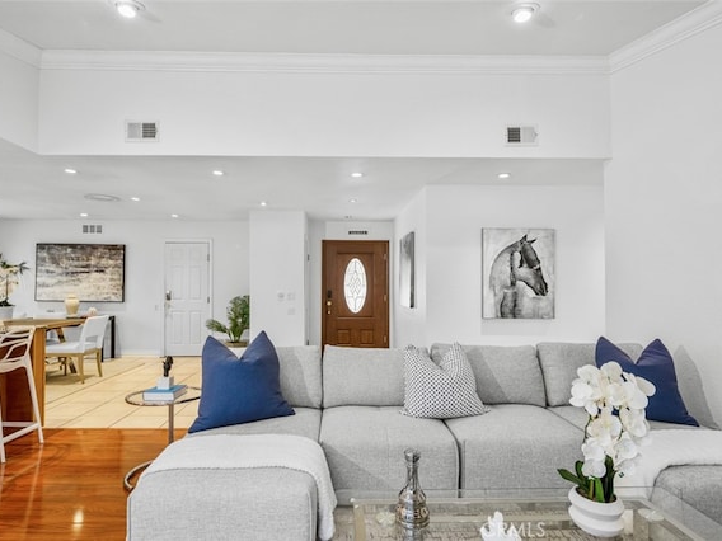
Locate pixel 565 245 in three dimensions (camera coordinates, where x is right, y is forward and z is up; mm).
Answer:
(2063, 4424, 251)

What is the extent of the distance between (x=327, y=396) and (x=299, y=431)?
0.47 m

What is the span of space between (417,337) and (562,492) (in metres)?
3.23

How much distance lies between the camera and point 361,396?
8.67 feet

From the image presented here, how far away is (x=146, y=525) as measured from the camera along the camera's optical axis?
1.56 m

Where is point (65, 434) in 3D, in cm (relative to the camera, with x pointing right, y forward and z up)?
(-242, 344, -134)

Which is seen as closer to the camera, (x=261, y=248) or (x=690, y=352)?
(x=690, y=352)

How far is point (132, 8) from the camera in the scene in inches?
97.5

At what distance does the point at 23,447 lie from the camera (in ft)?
10.5

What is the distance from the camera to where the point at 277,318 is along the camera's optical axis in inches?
237

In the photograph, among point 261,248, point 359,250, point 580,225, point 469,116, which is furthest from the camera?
point 359,250

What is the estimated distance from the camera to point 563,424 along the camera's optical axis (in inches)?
92.2

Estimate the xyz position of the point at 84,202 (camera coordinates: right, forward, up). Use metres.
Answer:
(-3.55, 5.42, 0.87)

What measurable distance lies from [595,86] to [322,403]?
305 cm

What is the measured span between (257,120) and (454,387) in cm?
233

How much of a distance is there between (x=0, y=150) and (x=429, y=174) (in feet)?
11.0

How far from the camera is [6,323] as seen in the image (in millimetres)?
3822

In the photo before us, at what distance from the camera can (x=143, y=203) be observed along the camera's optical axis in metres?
5.46

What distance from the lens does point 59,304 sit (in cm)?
704

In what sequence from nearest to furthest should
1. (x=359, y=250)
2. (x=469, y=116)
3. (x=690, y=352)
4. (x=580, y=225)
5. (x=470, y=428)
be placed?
(x=470, y=428) → (x=690, y=352) → (x=469, y=116) → (x=580, y=225) → (x=359, y=250)

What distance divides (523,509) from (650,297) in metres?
2.18

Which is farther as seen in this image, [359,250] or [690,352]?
[359,250]

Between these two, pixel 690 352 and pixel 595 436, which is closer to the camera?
pixel 595 436
